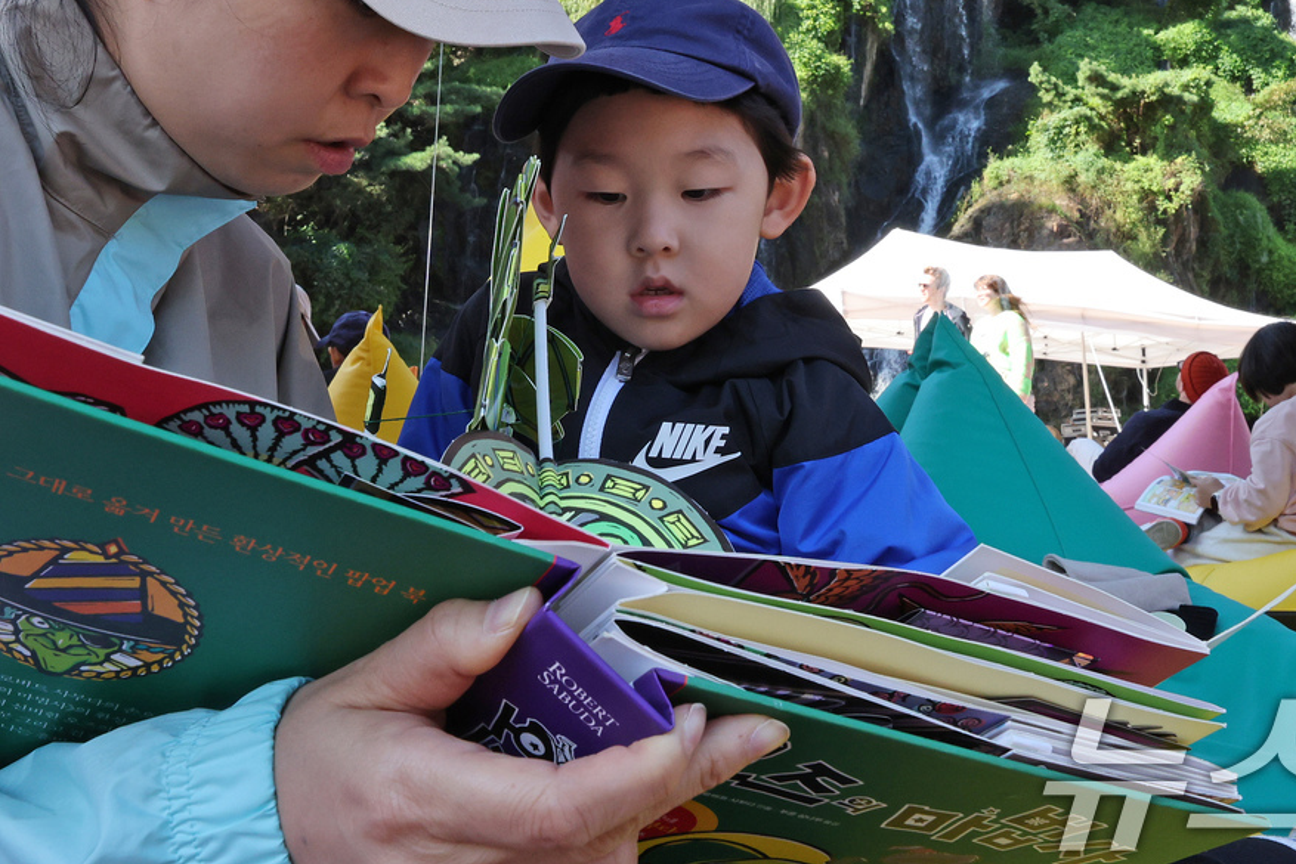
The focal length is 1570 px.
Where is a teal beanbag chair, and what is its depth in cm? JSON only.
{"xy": [1264, 663], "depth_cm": 146.4}
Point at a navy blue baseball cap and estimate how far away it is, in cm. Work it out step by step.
Pixel: (665, 55)
Edges: (504, 92), (782, 42)
Span in pixels = sqrt((782 - 504)^2 + (92 - 42)^2) = 282 px
Real span ≈ 17.5 cm
Distance = focal length * real span / span in pixels = 1570 * 17.5 / 282 = 97.4 cm
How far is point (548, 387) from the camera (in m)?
0.85
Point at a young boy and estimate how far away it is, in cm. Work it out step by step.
Pixel: (699, 288)
Edges: (582, 19), (814, 557)
Span in pixels = sqrt((814 - 582)^2 + (557 - 19)^2) = 586 px
Real span ≈ 35.1 cm
Distance = focal length * real span / span in pixels = 1570 * 35.1 / 586 = 94.0 cm
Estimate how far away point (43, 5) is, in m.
0.70
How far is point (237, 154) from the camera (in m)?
0.70
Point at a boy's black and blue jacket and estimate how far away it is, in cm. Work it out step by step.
Pixel: (730, 427)
Edges: (448, 340), (970, 530)
Span in pixels = sqrt((970 - 448)^2 + (530 - 340)^2) = 556 px
Real span ≈ 31.8 cm
Distance = focal length * real span / span in pixels = 1570 * 31.8 / 556 = 89.8 cm
